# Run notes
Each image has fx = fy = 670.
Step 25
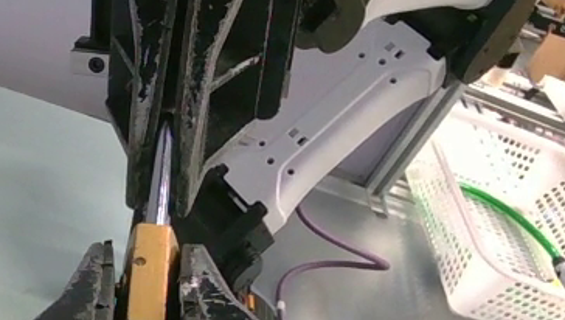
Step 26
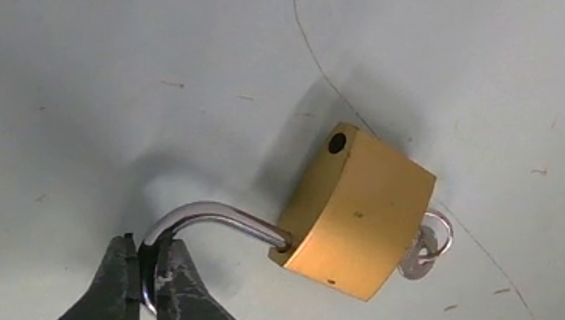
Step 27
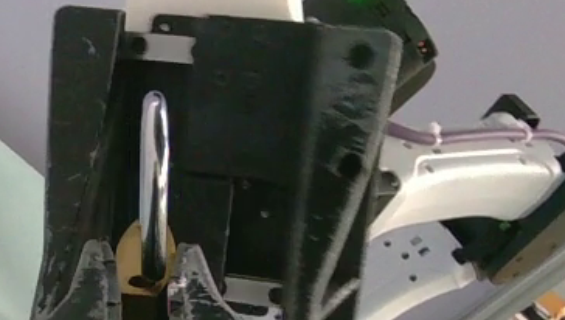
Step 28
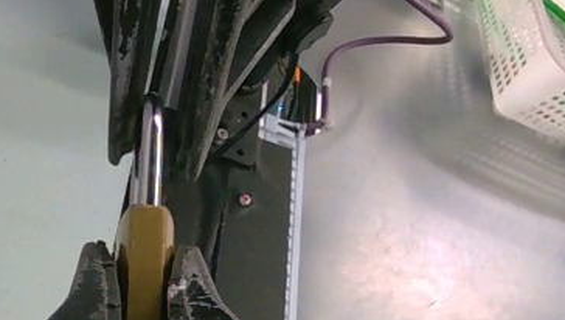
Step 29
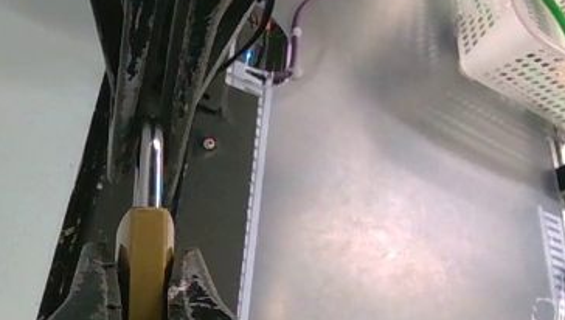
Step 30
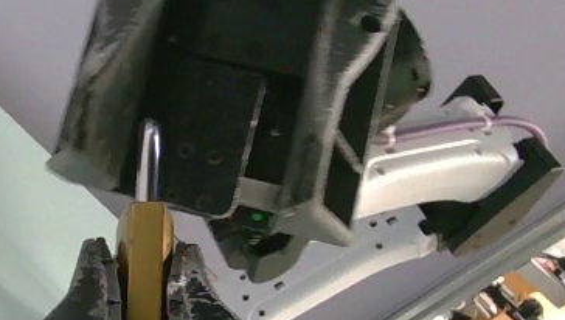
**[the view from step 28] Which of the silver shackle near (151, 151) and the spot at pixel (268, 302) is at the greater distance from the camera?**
the spot at pixel (268, 302)

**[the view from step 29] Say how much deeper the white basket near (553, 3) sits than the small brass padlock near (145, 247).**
82.4cm

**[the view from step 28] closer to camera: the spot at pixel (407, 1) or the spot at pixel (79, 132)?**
the spot at pixel (79, 132)

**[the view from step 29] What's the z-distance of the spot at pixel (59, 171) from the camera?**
43.6cm

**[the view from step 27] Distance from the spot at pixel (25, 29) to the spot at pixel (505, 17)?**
56.2cm

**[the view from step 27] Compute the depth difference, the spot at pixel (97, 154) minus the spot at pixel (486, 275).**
-34.9cm

